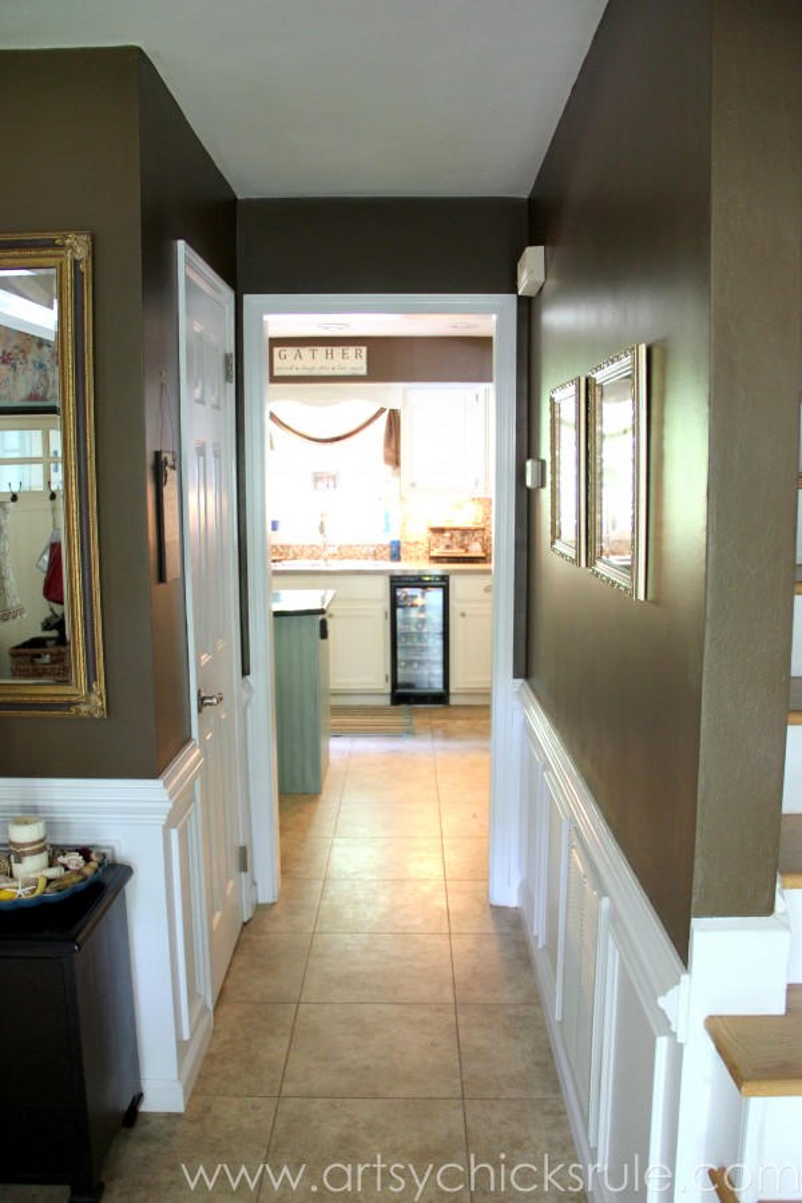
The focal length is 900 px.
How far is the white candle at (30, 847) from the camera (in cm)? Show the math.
Opposite edges: (26, 815), (31, 878)
Real size ≈ 14.1 cm
Apparent size = √((31 - 26)² + (878 - 815)²) = 63 px
Distance = focal length · real size / apparent size = 900 · 14.1 / 63 = 201.4 cm
